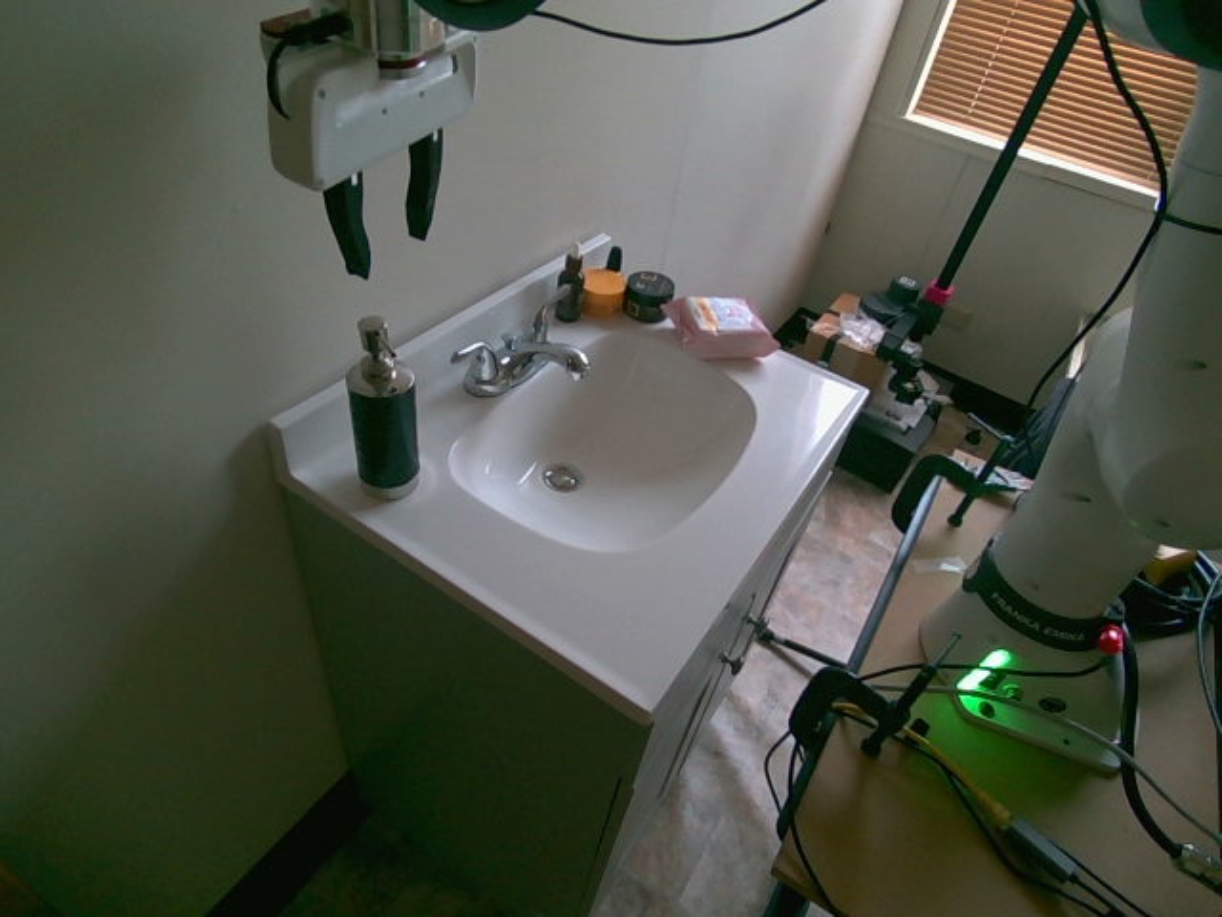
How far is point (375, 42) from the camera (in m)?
0.493
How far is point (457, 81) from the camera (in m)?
0.601
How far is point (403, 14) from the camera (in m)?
0.486
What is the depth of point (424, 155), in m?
0.623
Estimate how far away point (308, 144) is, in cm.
48.9
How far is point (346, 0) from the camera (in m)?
0.476
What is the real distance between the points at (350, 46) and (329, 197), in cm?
10.8
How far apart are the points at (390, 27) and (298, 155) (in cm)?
10.2
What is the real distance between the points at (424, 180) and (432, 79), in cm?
8.6
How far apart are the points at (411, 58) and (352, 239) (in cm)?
13.9
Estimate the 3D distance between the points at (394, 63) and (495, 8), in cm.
15.2
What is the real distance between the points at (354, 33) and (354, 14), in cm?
1.1
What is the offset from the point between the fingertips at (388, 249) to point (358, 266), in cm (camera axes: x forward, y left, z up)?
-4.2, 1.2, -2.6
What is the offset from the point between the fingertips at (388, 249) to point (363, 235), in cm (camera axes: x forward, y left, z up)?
-5.7, 0.3, -0.5
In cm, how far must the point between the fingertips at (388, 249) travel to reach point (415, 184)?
6.0
